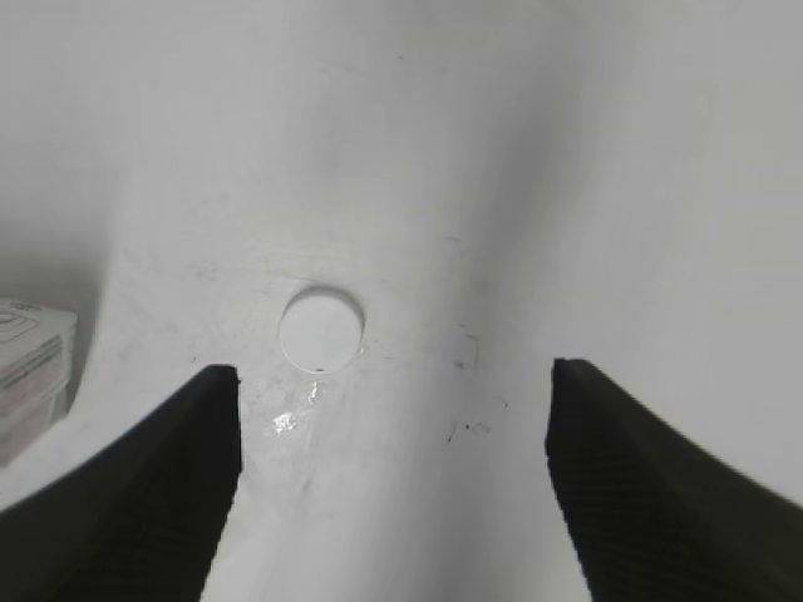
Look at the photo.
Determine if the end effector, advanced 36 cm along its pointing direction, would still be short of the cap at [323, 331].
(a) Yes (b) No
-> b
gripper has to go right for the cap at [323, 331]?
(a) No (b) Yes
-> a
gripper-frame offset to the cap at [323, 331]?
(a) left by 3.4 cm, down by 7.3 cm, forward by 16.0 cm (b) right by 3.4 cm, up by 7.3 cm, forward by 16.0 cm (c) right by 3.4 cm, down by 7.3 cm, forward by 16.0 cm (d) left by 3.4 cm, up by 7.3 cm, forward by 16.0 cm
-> a
